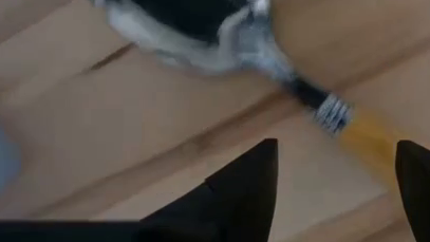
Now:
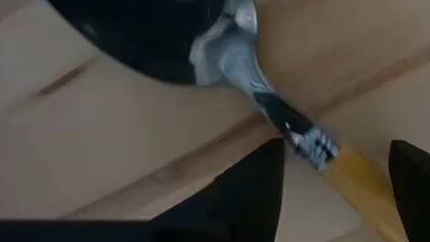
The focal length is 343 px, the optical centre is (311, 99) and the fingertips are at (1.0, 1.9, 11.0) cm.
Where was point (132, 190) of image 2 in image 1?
[164, 158]
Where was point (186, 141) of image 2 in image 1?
[212, 116]
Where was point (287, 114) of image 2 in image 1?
[306, 91]
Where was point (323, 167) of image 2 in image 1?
[338, 135]
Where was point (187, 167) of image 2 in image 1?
[212, 139]
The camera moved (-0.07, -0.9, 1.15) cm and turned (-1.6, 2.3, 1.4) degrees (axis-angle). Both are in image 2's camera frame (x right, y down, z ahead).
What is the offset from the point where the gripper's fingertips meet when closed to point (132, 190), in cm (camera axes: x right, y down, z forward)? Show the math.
In image 1: (164, 158)
Lens distortion: small
Corrected for the turn = (164, 158) rotated by (1.6, -2.3, -1.4) degrees = (150, 153)
Shift in y = 153 - 190 = -37 px
Pixels from centre = 153 - 99 = 54 px
Depth = (focal length * move down - pixels from centre * move ahead) / shift = (343 * (-0.9) - 54 * 1.15) / (-37) = (-308.7 - 62.1) / (-37) = -370.8 / (-37) = 10.0 cm
Right of the camera = (x - centre x) * depth / focal length = (132 - 311) * 10.0 / 343 = -5.2 cm
Down from the camera = (y - centre y) * depth / focal length = (190 - 99) * 10.0 / 343 = 2.7 cm
From the fingertips = (right, down, depth) - fingertips = (-5.2, 2.7, 10.0) - (1.0, 1.9, 11.0) = (-6.2, 0.8, -1.0) cm
Between the fingers? no
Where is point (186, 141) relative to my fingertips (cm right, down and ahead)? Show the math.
In image 1: (212, 116)
Lens distortion: small
Corrected for the turn = (212, 116) rotated by (1.6, -2.3, -1.4) degrees = (197, 109)
Shift in y = 109 - 141 = -32 px
Pixels from centre = 109 - 99 = 10 px
Depth = (focal length * move down - pixels from centre * move ahead) / shift = (343 * (-0.9) - 10 * 1.15) / (-32) = (-308.7 - 11.5) / (-32) = -320.2 / (-32) = 10.0 cm
Right of the camera = (x - centre x) * depth / focal length = (186 - 311) * 10.0 / 343 = -3.6 cm
Down from the camera = (y - centre y) * depth / focal length = (141 - 99) * 10.0 / 343 = 1.2 cm
From the fingertips = (right, down, depth) - fingertips = (-3.6, 1.2, 10.0) - (1.0, 1.9, 11.0) = (-4.6, -0.7, -1.0) cm
Between the fingers? maybe
